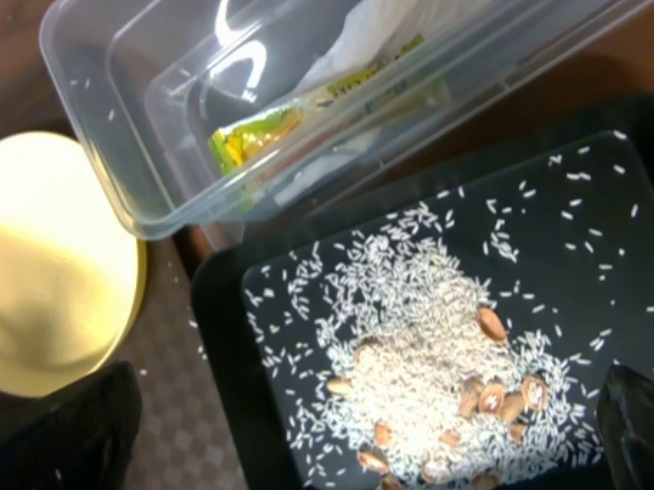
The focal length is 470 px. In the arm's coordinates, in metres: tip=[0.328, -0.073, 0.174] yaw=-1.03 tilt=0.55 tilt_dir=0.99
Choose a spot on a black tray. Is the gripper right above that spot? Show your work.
Black tray: at (648, 121)
Where the gripper would land: (443, 313)
Gap right in the image ≈ 0.102 m
Gap up in the image ≈ 0.098 m
Image right, in the arm's axes = (cos(yaw), sin(yaw)) = (cos(-1.03), sin(-1.03)) = (0.515, -0.857)
Image up, in the arm's axes = (-sin(yaw), cos(yaw)) = (0.857, 0.515)
Move = gap right * image right + gap up * image up = 0.102 * (0.515, -0.857) + 0.098 * (0.857, 0.515) = (0.137, -0.037) m
Target = tip + move = (0.328, -0.073) + (0.137, -0.037) = (0.465, -0.110) m
Length of the move = sqrt(0.137^2 + (-0.037)^2) = 0.142 m
Lined up (within 0.02 m)? 0.142 >= 0.02, so no
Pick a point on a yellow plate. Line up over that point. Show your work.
Yellow plate: at (38, 257)
Where the gripper would land: (443, 313)
Gap right in the image ≈ -0.299 m
Gap up in the image ≈ 0.033 m
Image right, in the arm's axes = (cos(yaw), sin(yaw)) = (cos(-1.03), sin(-1.03)) = (0.515, -0.857)
Image up, in the arm's axes = (-sin(yaw), cos(yaw)) = (0.857, 0.515)
Move = gap right * image right + gap up * image up = -0.299 * (0.515, -0.857) + 0.033 * (0.857, 0.515) = (-0.126, 0.273) m
Target = tip + move = (0.328, -0.073) + (-0.126, 0.273) = (0.202, 0.200) m
Length of the move = sqrt((-0.126)^2 + 0.273^2) = 0.301 m
Lined up before the move (within 0.02 m)? 0.301 >= 0.02, so no
